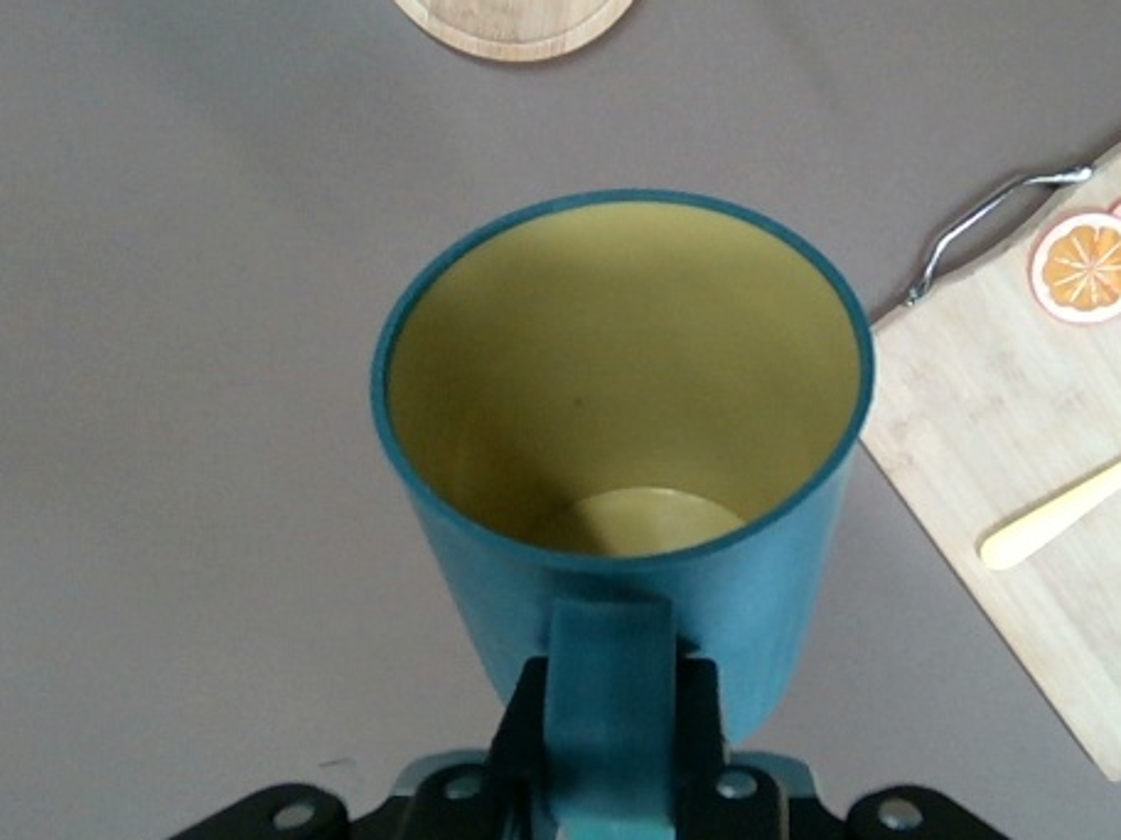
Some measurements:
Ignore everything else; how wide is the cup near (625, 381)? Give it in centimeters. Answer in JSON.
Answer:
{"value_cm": 7.0}
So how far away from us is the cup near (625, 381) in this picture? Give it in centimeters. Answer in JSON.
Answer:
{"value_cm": 21.0}
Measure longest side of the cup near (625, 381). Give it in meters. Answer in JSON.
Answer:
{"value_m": 0.106}
